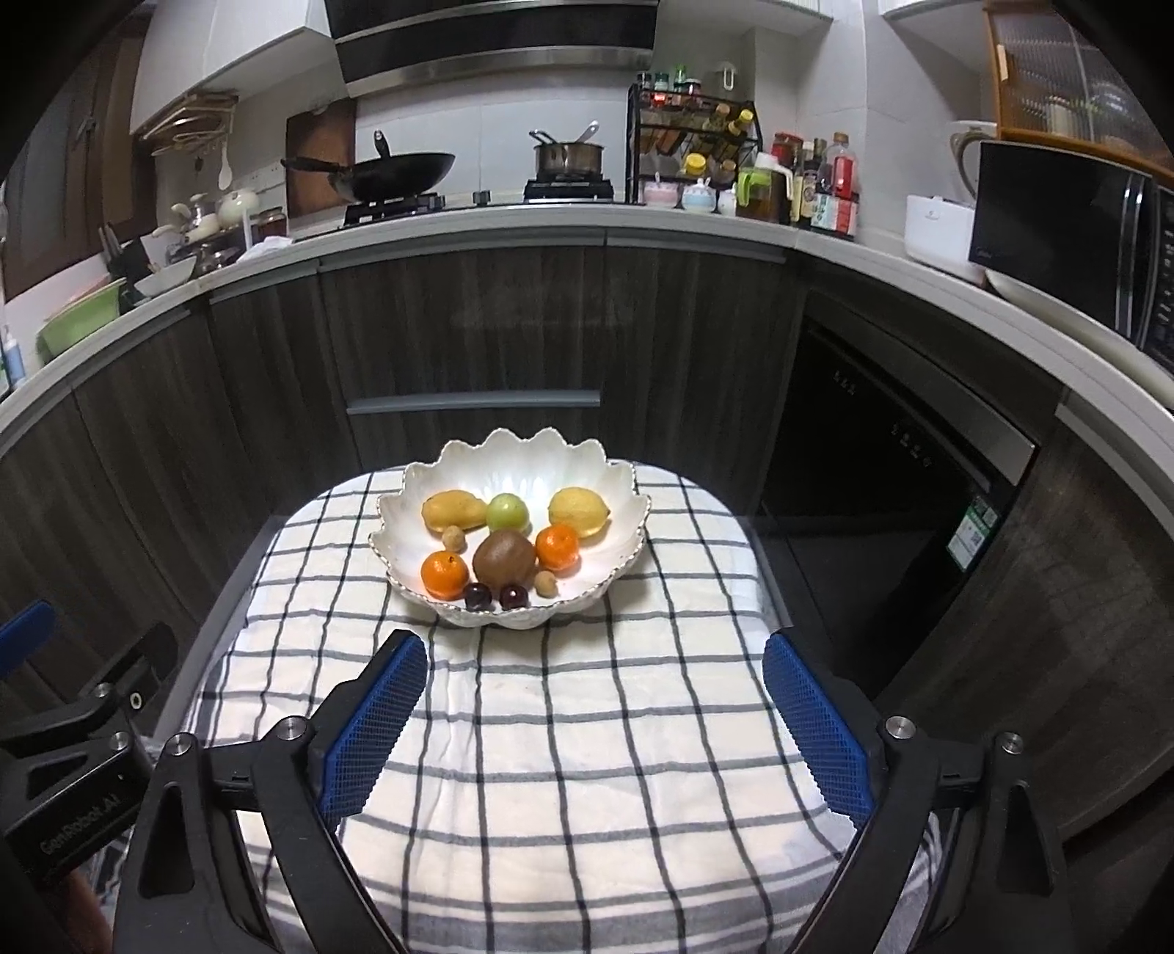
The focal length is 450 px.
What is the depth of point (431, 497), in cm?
49.0
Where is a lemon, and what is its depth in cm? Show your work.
Location: (580, 508)
Endpoints: (552, 497), (606, 523)
Size in pixels = √((606 − 552)² + (523 − 497)²) = 60 px
Real size ≈ 6.3 cm
Depth = focal length × real size / size in pixels = 450 × 6.3 / 60 = 47.2 cm
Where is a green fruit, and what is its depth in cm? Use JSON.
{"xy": [507, 511], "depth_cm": 48.0}
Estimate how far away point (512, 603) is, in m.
0.406
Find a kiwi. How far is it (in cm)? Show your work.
Location: (503, 561)
Endpoints: (472, 560), (535, 560)
Size in pixels = 535 − 472 = 63 px
Real size ≈ 6.0 cm
Depth = focal length × real size / size in pixels = 450 × 6.0 / 63 = 42.9 cm
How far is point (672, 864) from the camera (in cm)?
24.1
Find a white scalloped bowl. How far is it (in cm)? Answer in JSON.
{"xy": [540, 465], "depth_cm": 56.3}
